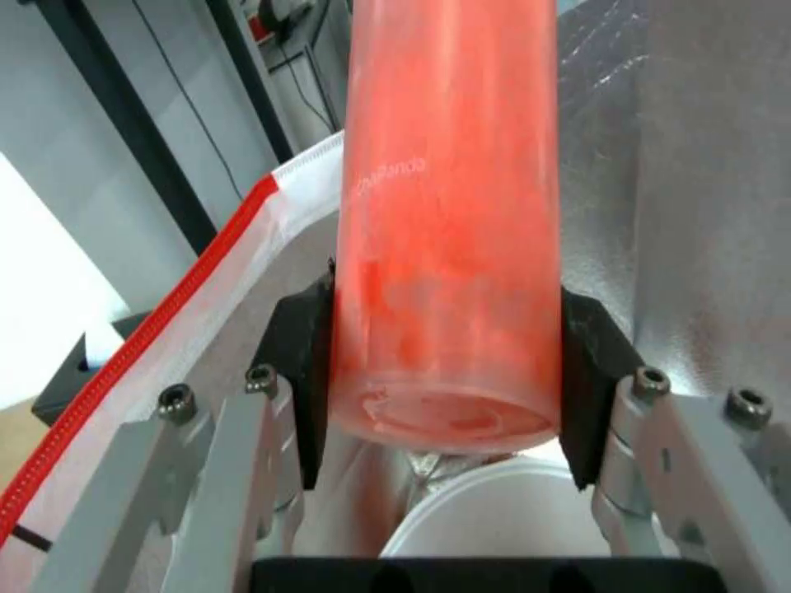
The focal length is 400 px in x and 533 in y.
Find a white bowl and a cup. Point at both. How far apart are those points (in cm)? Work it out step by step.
White bowl: at (494, 510), depth ≈ 28.5 cm
Cup: at (450, 240), depth ≈ 8.9 cm
Gap in the image plane ≈ 13.7 cm
Depth gap = 28.5 - 8.9 = 19.6 cm
Distance = √(gap in the image plane² + depth gap²) = √(13.7² + 19.6²) = 23.9 cm
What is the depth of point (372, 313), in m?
0.092
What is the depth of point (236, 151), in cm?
112.1
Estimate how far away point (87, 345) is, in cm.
62.1
